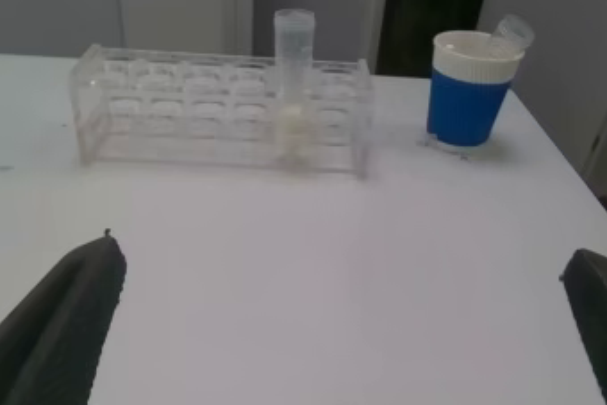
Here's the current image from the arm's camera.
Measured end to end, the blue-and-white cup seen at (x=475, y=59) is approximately 10.0 cm.
